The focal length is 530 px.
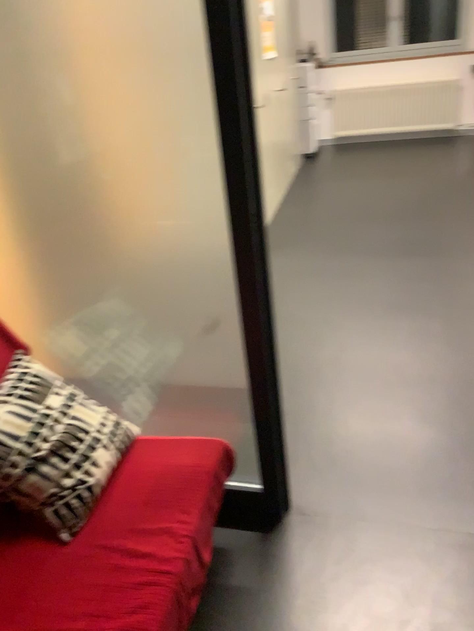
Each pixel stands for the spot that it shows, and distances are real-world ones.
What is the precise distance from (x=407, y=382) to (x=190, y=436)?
1.14m

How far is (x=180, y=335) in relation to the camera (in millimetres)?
1664

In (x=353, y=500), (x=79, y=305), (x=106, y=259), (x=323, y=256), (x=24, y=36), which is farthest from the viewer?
(x=323, y=256)

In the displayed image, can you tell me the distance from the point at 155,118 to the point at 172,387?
3.06 ft

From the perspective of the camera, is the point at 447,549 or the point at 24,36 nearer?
the point at 24,36

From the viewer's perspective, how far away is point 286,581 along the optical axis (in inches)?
62.3

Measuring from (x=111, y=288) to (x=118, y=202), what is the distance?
0.95 ft

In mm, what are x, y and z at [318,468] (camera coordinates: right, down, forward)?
(309, 598, 1976)

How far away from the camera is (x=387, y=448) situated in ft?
6.61

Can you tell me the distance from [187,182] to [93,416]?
719 millimetres

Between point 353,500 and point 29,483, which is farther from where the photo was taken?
point 353,500

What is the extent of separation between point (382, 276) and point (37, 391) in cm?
242

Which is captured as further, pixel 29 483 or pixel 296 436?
pixel 296 436

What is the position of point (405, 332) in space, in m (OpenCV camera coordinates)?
(0.87, 0.13, 2.74)

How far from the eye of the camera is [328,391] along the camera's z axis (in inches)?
93.3

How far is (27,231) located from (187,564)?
3.38 ft

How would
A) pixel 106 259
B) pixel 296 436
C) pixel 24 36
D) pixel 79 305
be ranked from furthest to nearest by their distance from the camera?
1. pixel 296 436
2. pixel 79 305
3. pixel 106 259
4. pixel 24 36

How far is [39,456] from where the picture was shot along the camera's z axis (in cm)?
139

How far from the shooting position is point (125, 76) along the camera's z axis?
1.27 metres

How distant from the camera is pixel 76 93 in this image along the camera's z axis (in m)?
1.32

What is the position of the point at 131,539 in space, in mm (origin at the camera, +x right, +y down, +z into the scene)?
(-263, 579, 1322)

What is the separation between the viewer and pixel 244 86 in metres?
1.18

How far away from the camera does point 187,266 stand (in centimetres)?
148
